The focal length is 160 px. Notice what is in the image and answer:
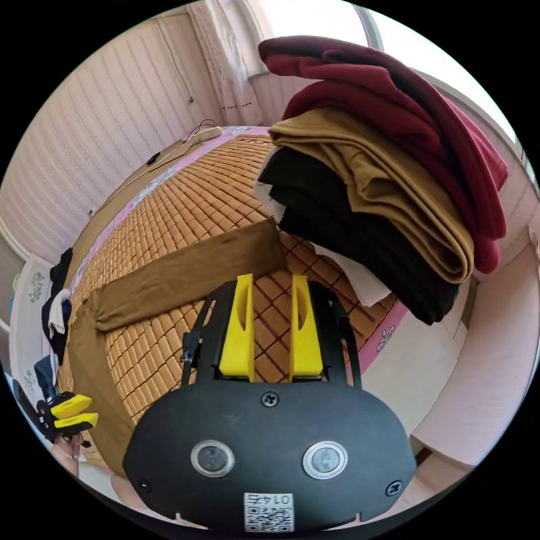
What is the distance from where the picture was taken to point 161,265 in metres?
0.280

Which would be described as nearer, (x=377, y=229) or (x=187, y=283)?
(x=377, y=229)

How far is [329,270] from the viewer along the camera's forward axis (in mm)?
219

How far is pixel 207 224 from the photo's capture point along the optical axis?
0.325 m

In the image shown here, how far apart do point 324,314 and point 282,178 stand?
0.148m

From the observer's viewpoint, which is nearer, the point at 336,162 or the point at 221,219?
the point at 336,162

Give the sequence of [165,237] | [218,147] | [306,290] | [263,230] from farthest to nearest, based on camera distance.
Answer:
[218,147]
[165,237]
[263,230]
[306,290]

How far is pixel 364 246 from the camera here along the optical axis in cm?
11.8

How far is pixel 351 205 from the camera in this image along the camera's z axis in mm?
104

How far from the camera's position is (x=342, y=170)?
0.330ft

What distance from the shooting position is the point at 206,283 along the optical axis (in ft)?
0.823

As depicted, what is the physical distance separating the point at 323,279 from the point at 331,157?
0.155 m

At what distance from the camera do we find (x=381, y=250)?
4.12 inches

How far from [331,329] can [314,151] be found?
0.499 feet

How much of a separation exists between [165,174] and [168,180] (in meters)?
0.150

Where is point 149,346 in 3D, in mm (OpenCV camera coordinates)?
(-222, 131, 225)

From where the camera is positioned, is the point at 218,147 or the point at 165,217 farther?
the point at 218,147

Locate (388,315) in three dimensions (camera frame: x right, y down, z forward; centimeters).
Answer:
(16.6, 5.5, 17.9)

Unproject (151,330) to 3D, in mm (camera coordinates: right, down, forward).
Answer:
(-223, 103, 239)

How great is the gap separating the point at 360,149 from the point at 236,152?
592 millimetres

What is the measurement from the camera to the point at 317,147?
0.381 feet

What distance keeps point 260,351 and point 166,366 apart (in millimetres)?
167

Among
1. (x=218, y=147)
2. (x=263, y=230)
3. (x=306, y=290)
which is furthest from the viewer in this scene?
(x=218, y=147)
